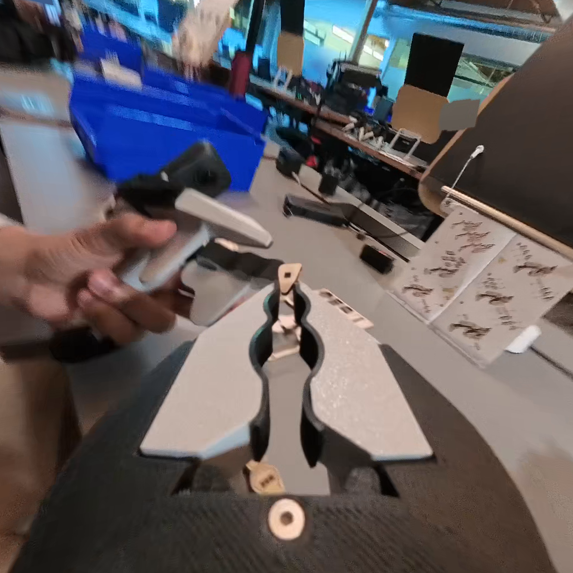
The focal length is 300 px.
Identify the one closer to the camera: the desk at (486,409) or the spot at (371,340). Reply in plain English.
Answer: The nearer to the camera, of the desk at (486,409) and the spot at (371,340), is the spot at (371,340).
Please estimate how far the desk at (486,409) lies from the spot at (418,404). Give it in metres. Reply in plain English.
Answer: Taking depth into account, the desk at (486,409) and the spot at (418,404) are 0.338 metres apart.
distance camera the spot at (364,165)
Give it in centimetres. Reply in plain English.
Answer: The camera sees the spot at (364,165) at a depth of 223.3 centimetres.
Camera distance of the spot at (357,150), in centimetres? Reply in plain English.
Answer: From where the picture was taken, the spot at (357,150) is about 225.6 centimetres away.
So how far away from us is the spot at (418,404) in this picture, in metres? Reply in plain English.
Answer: The spot at (418,404) has a depth from the camera of 0.072 metres.
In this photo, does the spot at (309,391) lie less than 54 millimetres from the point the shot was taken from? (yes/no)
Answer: no
